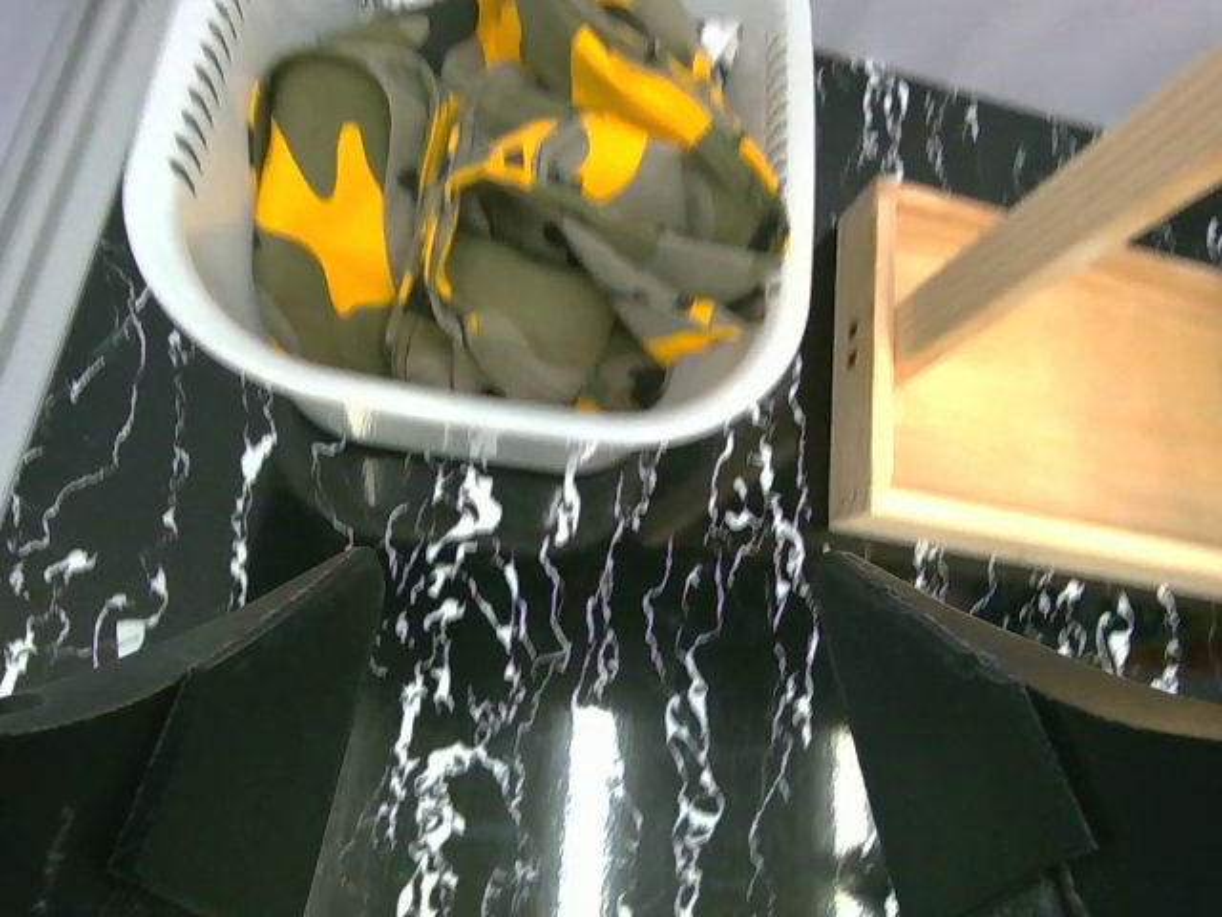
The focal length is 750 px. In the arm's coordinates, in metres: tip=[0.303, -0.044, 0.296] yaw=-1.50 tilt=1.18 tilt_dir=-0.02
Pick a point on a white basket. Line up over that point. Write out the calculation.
White basket: at (188, 172)
Spot straight below the gripper: (492, 650)
Offset right in the image ≈ -0.145 m
Offset up in the image ≈ 0.177 m
Image right, in the arm's axes = (cos(yaw), sin(yaw)) = (cos(-1.50), sin(-1.50)) = (0.071, -0.997)
Image up, in the arm's axes = (-sin(yaw), cos(yaw)) = (0.997, 0.071)
Move = offset right × image right + offset up × image up = -0.145 × (0.071, -0.997) + 0.177 × (0.997, 0.071) = (0.166, 0.157) m
New position = tip + move = (0.303, -0.044) + (0.166, 0.157) = (0.469, 0.113) m
Distance to move = √(0.166² + 0.157²) = 0.228 m
Already lined up (within 0.02 m)? 0.228 ≥ 0.02, so no
